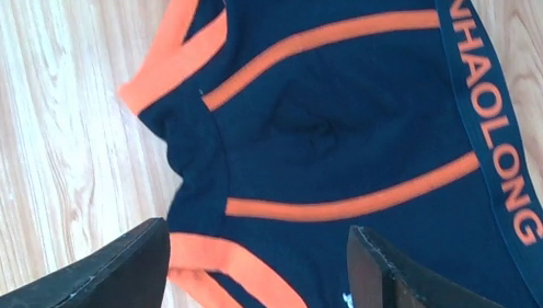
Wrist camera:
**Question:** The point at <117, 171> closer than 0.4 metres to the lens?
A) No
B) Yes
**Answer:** B

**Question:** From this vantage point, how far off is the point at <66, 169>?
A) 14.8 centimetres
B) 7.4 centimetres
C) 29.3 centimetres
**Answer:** C

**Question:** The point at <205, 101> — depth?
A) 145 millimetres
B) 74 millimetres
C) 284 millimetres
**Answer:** C

